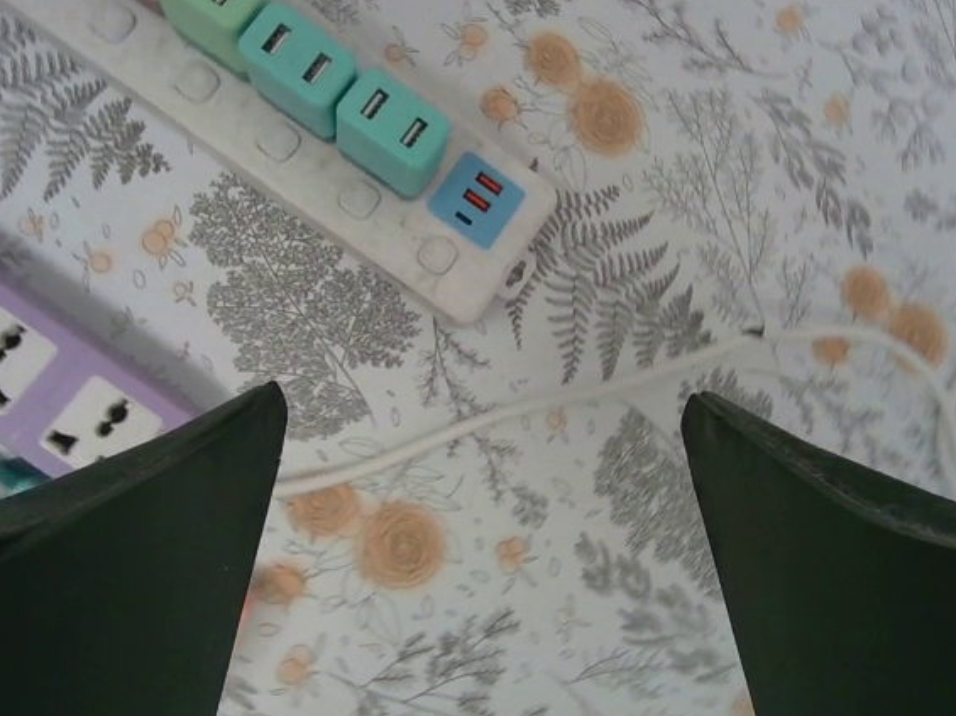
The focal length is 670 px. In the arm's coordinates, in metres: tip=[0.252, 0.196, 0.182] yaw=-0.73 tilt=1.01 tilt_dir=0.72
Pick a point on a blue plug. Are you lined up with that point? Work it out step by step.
Blue plug: pixel (474, 198)
Spot straight below the gripper: (418, 404)
Error right in the image ≈ 0.020 m
Error up in the image ≈ 0.092 m
Image right, in the arm's axes = (cos(yaw), sin(yaw)) = (cos(-0.73), sin(-0.73)) = (0.745, -0.667)
Image up, in the arm's axes = (-sin(yaw), cos(yaw)) = (0.667, 0.745)
Move = error right × image right + error up × image up = 0.020 × (0.745, -0.667) + 0.092 × (0.667, 0.745) = (0.076, 0.055) m
Target = tip + move = (0.252, 0.196) + (0.076, 0.055) = (0.328, 0.251) m
Distance to move = √(0.076² + 0.055²) = 0.094 m
Lined up (within 0.02 m)? 0.094 ≥ 0.02, so no
